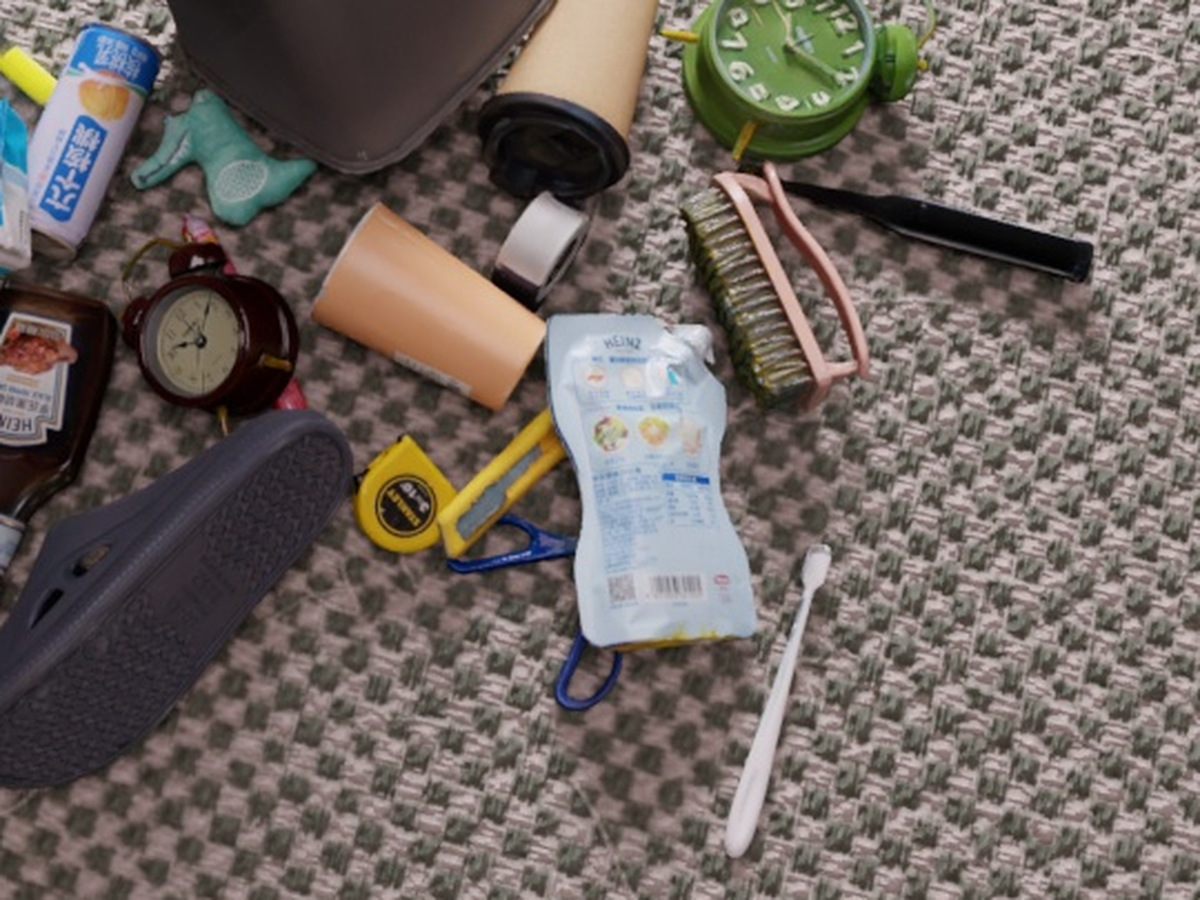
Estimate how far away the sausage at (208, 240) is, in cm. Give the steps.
Edge pixels: (194, 212), (301, 408)
Physical span across the view ≈ 13.0 cm
Apparent span = √((301 − 194)² + (408 − 212)²) = 223 px
Focal length ≈ 2040 px
Distance from the camera = focal length × physical span / apparent span = 2040 × 13.0 / 223 = 118.9 cm
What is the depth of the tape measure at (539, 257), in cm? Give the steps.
Edge pixels: (567, 202), (508, 294)
Physical span across the view ≈ 6.3 cm
Apparent span = √((567 − 508)² + (294 − 202)²) = 109 px
Distance from the camera = focal length × physical span / apparent span = 2040 × 6.3 / 109 = 117.9 cm
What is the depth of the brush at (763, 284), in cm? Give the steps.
Edge pixels: (727, 170), (817, 401)
Physical span across the view ≈ 14.4 cm
Apparent span = √((817 − 727)² + (401 − 170)²) = 248 px
Distance from the camera = focal length × physical span / apparent span = 2040 × 14.4 / 248 = 118.5 cm
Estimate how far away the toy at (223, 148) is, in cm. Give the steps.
Edge pixels: (168, 119), (286, 200)
Physical span across the view ≈ 8.5 cm
Apparent span = √((286 − 168)² + (200 − 119)²) = 143 px
Distance from the camera = focal length × physical span / apparent span = 2040 × 8.5 / 143 = 121.3 cm
